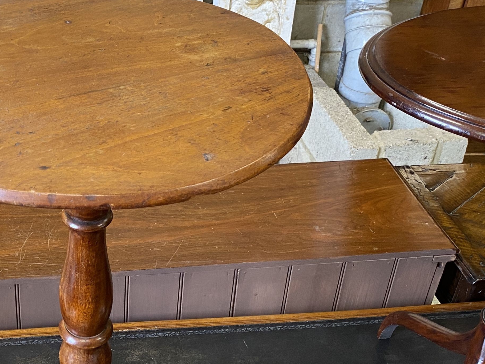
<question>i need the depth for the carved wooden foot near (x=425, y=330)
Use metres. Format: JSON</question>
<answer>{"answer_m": 2.004}</answer>
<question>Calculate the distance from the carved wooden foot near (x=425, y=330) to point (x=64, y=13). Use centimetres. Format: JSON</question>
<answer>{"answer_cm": 87.1}</answer>
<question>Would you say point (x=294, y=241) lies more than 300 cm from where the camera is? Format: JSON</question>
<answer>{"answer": false}</answer>
